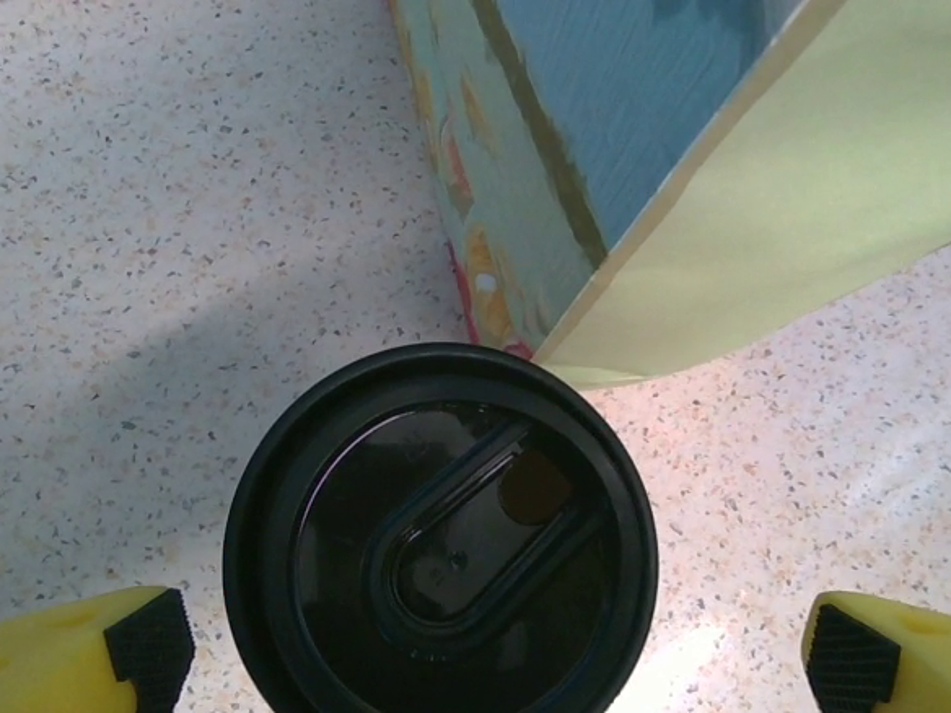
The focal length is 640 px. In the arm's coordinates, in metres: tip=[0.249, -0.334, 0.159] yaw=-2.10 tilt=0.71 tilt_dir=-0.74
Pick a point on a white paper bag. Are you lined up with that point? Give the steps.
White paper bag: at (810, 179)
Spot straight below the gripper: (468, 603)
Offset right in the picture ~ 0.042 m
Offset up in the picture ~ 0.063 m
Picture right, in the arm's axes = (cos(yaw), sin(yaw)) = (cos(-2.10), sin(-2.10)) = (-0.505, -0.863)
Picture up, in the arm's axes = (-sin(yaw), cos(yaw)) = (0.863, -0.505)
Move = offset right * picture right + offset up * picture up = 0.042 * (-0.505, -0.863) + 0.063 * (0.863, -0.505) = (0.033, -0.068) m
New position = tip + move = (0.249, -0.334) + (0.033, -0.068) = (0.282, -0.402) m
Distance to move = sqrt(0.033**2 + (-0.068)**2) = 0.076 m
Lined up (within 0.02 m)? 0.076 >= 0.02, so no
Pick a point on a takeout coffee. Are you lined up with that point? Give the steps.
Takeout coffee: at (442, 562)
Spot straight below the gripper: (468, 603)
Offset right in the picture ~ -0.005 m
Offset up in the picture ~ 0.007 m
Picture right, in the arm's axes = (cos(yaw), sin(yaw)) = (cos(-2.10), sin(-2.10)) = (-0.505, -0.863)
Picture up, in the arm's axes = (-sin(yaw), cos(yaw)) = (0.863, -0.505)
Move = offset right * picture right + offset up * picture up = -0.005 * (-0.505, -0.863) + 0.007 * (0.863, -0.505) = (0.009, 0.001) m
New position = tip + move = (0.249, -0.334) + (0.009, 0.001) = (0.258, -0.333) m
Distance to move = sqrt(0.009**2 + 0.001**2) = 0.009 m
Lined up (within 0.02 m)? 0.009 < 0.02, so yes
